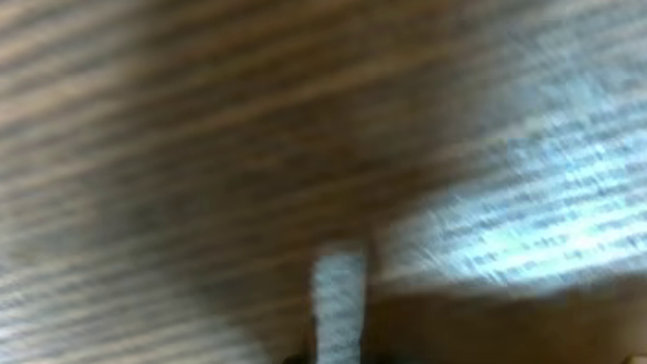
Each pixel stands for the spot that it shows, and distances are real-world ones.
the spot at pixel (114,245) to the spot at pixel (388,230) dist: 0.039 m
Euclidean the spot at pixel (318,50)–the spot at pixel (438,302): 0.041 m
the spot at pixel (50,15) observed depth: 0.070 m
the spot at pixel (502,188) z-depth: 0.078 m
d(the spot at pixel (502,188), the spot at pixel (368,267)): 0.022 m
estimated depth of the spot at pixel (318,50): 0.070 m
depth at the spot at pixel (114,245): 0.086 m
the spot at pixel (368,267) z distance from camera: 0.085 m
